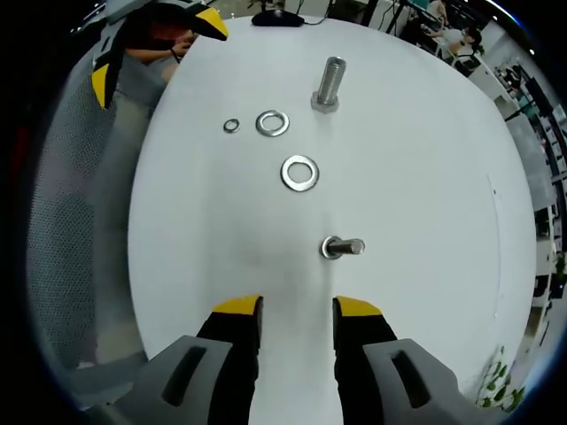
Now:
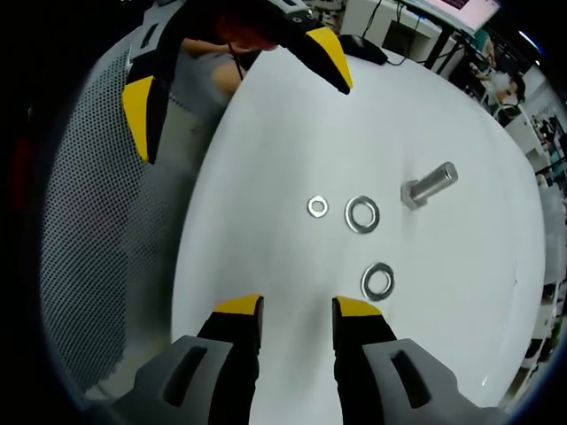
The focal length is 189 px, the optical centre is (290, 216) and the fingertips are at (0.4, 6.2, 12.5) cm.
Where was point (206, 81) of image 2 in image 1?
[151, 74]
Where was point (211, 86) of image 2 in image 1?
[153, 75]
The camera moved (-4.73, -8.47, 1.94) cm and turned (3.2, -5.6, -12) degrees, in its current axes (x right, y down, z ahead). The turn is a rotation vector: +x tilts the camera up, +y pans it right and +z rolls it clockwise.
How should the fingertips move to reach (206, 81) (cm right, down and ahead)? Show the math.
In image 1: (151, 74)
Lens distortion: too large to triangulate
Depth ≈ 16.3 cm
Right of the camera ≈ -9.9 cm
Down from the camera ≈ -16.0 cm
From the fingertips = (right, down, depth) - fingertips = (-9.9, -16.0, 16.3) - (0.4, 6.2, 12.5) = (-10.3, -22.2, 3.8) cm
Between the fingers? no
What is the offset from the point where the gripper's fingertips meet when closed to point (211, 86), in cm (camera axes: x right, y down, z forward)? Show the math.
In image 1: (153, 75)
Lens distortion: too large to triangulate
Depth ≈ 17.2 cm
Right of the camera ≈ -9.5 cm
Down from the camera ≈ -15.7 cm
From the fingertips = (right, down, depth) - fingertips = (-9.5, -15.7, 17.2) - (0.4, 6.2, 12.5) = (-9.9, -21.9, 4.7) cm
Between the fingers? no
